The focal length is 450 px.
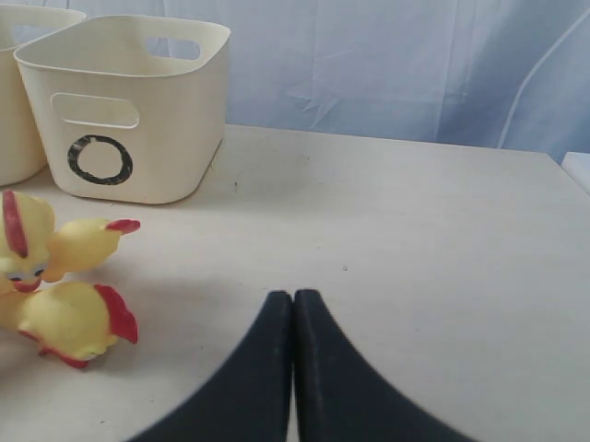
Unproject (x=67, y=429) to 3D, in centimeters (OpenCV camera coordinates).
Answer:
(-13.8, 14.0, 28.1)

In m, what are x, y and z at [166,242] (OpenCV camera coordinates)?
(-0.123, 0.039, 0.439)

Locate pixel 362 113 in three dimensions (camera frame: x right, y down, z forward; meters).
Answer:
(0.120, -0.153, 0.789)

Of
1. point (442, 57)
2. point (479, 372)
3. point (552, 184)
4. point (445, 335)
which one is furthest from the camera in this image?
point (442, 57)

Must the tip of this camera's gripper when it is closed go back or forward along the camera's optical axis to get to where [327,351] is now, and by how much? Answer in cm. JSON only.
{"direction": "back", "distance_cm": 3.6}

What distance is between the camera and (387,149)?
2.144ft

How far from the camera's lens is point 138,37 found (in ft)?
2.011

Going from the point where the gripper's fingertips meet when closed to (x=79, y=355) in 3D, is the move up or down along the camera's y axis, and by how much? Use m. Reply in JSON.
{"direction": "down", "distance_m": 0.070}

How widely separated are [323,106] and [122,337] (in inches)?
22.56

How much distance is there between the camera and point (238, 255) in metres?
0.431

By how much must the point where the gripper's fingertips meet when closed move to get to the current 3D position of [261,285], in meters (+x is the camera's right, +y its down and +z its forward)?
(-0.028, 0.042, 0.279)

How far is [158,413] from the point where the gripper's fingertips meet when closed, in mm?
220

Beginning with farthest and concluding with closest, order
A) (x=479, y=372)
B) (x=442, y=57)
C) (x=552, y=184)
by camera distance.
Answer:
1. (x=442, y=57)
2. (x=552, y=184)
3. (x=479, y=372)

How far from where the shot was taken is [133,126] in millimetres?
431

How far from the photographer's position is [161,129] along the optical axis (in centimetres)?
43.3

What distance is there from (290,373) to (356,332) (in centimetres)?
28.0

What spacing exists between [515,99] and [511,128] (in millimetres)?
50

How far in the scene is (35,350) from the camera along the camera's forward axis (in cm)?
32.7

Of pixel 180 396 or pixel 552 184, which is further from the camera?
pixel 552 184

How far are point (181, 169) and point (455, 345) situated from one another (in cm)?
30.8

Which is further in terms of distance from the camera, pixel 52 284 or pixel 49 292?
pixel 52 284

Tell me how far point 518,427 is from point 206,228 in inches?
12.26

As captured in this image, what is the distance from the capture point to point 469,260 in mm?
452

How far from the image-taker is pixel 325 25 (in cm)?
72.0

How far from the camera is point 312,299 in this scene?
4.29 inches

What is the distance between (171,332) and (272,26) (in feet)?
1.785
